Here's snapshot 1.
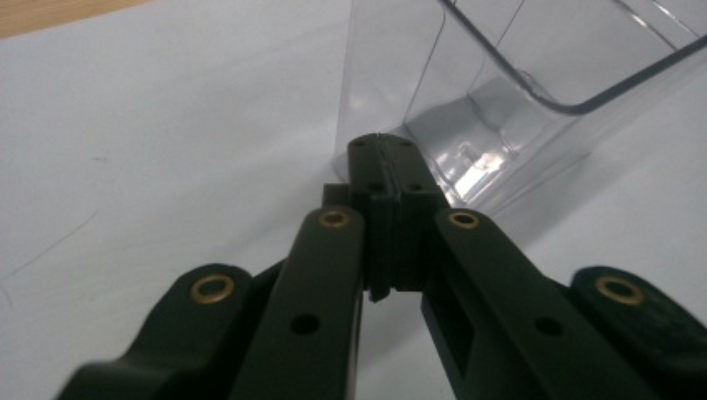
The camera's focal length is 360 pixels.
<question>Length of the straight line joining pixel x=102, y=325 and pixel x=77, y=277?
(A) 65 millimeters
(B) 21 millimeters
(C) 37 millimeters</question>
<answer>B</answer>
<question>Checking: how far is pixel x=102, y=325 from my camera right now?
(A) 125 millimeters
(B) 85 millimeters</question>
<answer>A</answer>
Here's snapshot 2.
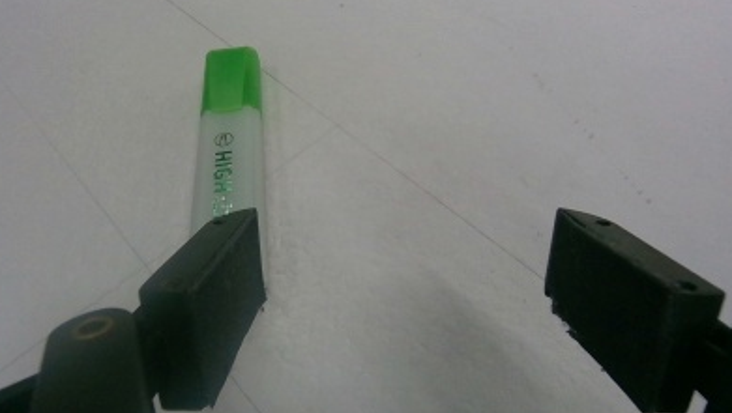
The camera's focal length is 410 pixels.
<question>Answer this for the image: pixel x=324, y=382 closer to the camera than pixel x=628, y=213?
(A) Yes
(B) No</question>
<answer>A</answer>
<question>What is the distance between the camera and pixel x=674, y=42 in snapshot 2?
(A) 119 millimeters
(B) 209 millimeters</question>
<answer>B</answer>
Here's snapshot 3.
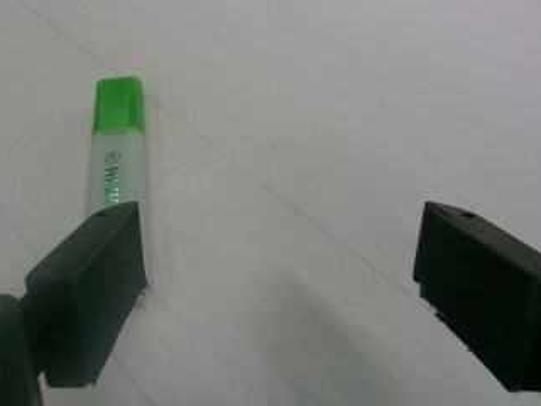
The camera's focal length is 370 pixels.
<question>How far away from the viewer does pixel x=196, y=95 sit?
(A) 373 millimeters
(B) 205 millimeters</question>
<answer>B</answer>
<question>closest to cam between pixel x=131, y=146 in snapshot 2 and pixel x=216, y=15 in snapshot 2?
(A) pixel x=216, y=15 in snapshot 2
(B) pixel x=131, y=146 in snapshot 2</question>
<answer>B</answer>
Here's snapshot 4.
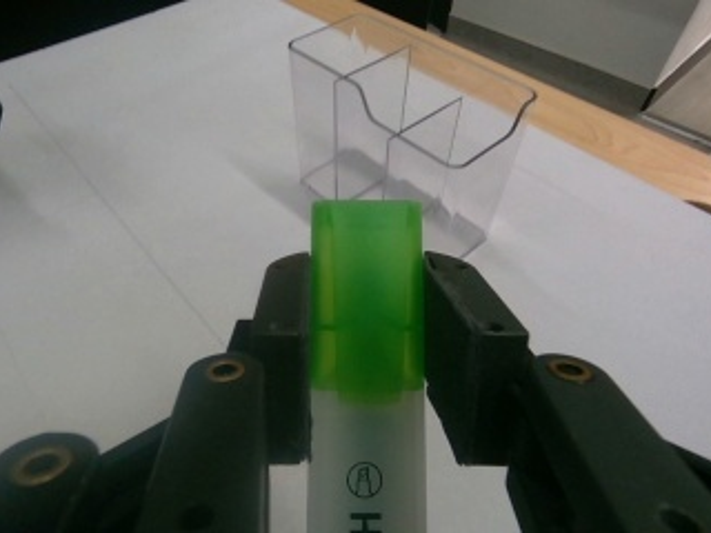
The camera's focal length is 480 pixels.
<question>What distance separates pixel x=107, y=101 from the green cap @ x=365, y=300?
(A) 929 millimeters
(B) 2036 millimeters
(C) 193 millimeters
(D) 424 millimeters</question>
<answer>D</answer>
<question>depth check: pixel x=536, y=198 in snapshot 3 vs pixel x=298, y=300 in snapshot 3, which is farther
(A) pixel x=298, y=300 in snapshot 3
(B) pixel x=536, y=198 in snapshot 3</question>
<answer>B</answer>
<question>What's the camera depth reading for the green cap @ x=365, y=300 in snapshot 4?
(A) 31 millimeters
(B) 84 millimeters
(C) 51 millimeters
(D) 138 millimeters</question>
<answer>B</answer>
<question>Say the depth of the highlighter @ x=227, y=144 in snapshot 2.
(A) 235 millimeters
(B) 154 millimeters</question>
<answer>B</answer>
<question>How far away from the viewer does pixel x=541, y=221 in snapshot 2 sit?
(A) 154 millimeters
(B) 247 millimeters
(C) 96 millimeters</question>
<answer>A</answer>
